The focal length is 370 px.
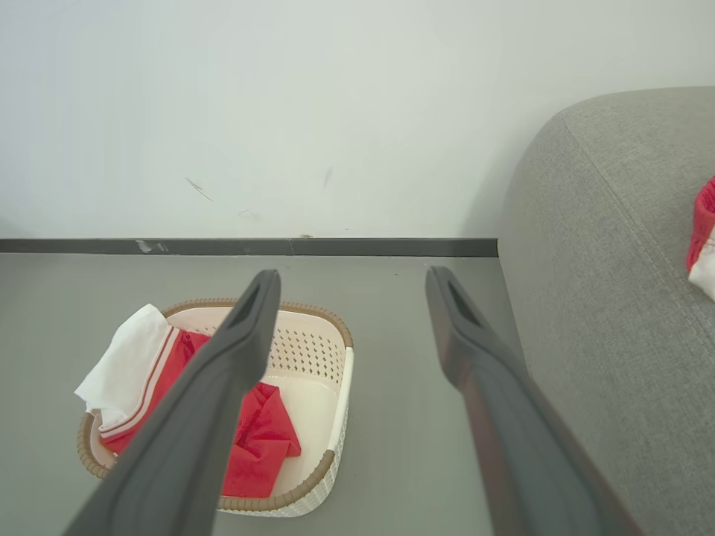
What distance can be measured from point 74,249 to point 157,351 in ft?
1.833

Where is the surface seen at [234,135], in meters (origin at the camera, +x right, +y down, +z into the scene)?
(-0.194, -0.211, 0.571)

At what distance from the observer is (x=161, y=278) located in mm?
737

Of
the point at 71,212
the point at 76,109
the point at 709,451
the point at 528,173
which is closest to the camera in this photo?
the point at 709,451

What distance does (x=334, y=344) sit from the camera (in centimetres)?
46.7

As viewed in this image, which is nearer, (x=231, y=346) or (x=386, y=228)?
(x=231, y=346)

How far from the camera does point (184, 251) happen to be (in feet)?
2.546

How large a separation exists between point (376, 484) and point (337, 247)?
0.411 metres

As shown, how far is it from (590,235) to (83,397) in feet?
1.695

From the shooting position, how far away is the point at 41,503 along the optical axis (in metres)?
0.452

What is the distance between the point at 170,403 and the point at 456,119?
536 mm

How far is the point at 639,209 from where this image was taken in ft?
0.924

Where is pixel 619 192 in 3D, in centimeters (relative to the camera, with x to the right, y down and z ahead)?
(20.6, -6.0, 30.3)

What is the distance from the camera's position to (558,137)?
40.3 centimetres

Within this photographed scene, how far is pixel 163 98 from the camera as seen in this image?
54.1cm

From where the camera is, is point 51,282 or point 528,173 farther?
point 51,282

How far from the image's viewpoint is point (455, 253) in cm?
69.4
